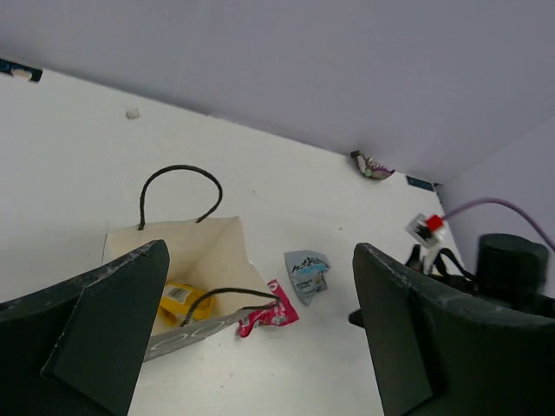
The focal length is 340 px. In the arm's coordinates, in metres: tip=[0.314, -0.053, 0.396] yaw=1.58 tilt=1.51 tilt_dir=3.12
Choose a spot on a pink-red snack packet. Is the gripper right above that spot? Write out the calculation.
Pink-red snack packet: at (282, 315)
Going straight down, the gripper lands at: (127, 377)
Offset right in the picture ~ 0.209 m
Offset up in the picture ~ 0.106 m
Picture right, in the arm's axes = (cos(yaw), sin(yaw)) = (cos(1.58), sin(1.58)) = (-0.009, 1.000)
Picture up, in the arm's axes = (-sin(yaw), cos(yaw)) = (-1.000, -0.009)
Move = offset right * picture right + offset up * picture up = 0.209 * (-0.009, 1.000) + 0.106 * (-1.000, -0.009) = (-0.108, 0.208) m
Goal = tip + move = (0.314, -0.053) + (-0.108, 0.208) = (0.206, 0.155) m
Distance to move = sqrt((-0.108)**2 + 0.208**2) = 0.234 m
Lined up (within 0.02 m)? 0.234 >= 0.02, so no
